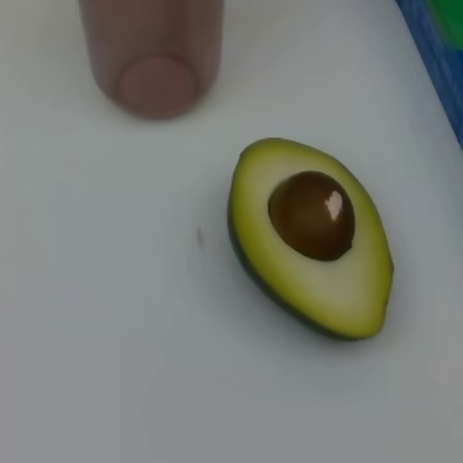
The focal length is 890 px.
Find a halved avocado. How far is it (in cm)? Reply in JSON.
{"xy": [312, 258], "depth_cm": 34.7}
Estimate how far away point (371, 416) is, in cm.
34.8
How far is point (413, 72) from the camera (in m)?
0.444
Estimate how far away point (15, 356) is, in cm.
35.8
